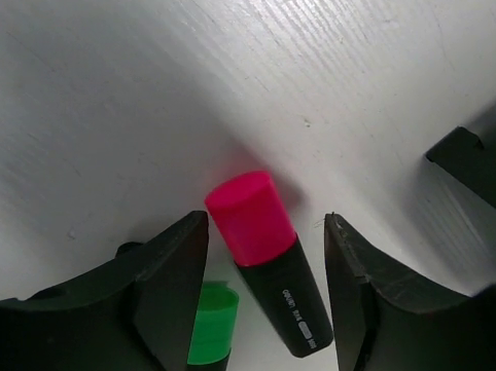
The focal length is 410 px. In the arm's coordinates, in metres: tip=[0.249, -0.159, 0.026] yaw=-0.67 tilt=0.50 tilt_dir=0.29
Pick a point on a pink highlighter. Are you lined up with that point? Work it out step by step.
Pink highlighter: pixel (246, 207)
Where the gripper would land: (263, 215)
Error right in the picture ≈ -0.007 m
Error up in the picture ≈ 0.006 m
Picture right, in the arm's axes = (cos(yaw), sin(yaw)) = (cos(-0.67), sin(-0.67)) = (0.784, -0.621)
Picture up, in the arm's axes = (-sin(yaw), cos(yaw)) = (0.621, 0.784)
Move = error right × picture right + error up × picture up = -0.007 × (0.784, -0.621) + 0.006 × (0.621, 0.784) = (-0.002, 0.009) m
Target = tip + move = (0.249, -0.159) + (-0.002, 0.009) = (0.247, -0.150) m
Distance to move = √((-0.002)² + 0.009²) = 0.009 m
Lined up (within 0.02 m)? 0.009 < 0.02, so yes
